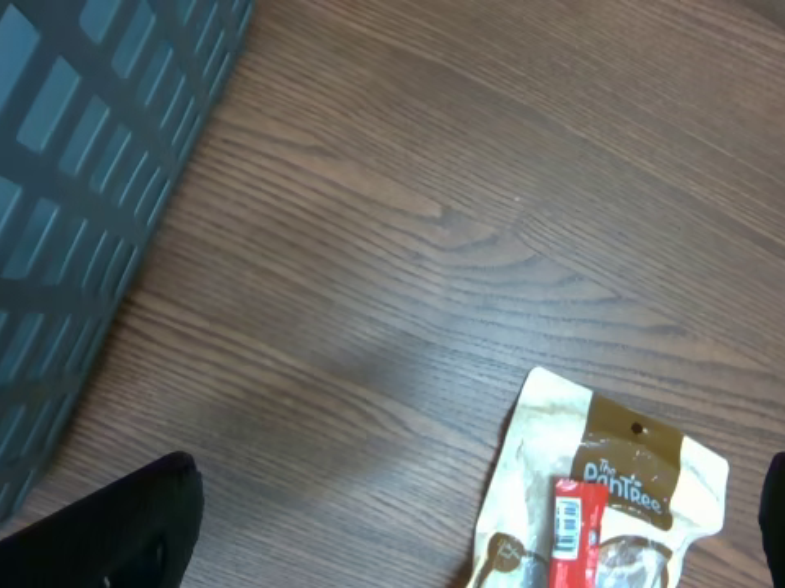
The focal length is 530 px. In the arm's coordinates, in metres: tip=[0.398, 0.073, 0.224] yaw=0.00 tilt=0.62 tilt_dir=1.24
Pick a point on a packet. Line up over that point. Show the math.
Packet: at (578, 438)
Going straight down, the gripper lands at: (382, 397)
Gap right in the picture ≈ 0.117 m
Gap up in the picture ≈ -0.024 m
Picture right, in the arm's axes = (cos(yaw), sin(yaw)) = (cos(0.00), sin(0.00)) = (1.000, 0.000)
Picture up, in the arm's axes = (-sin(yaw), cos(yaw)) = (0.000, 1.000)
Move = gap right × picture right + gap up × picture up = 0.117 × (1.000, 0.000) + (-0.024) × (0.000, 1.000) = (0.117, -0.024) m
Target = tip + move = (0.398, 0.073) + (0.117, -0.024) = (0.515, 0.049) m
Distance to move = √(0.117² + (-0.024)²) = 0.119 m
Already lined up (within 0.02 m)? 0.119 ≥ 0.02, so no
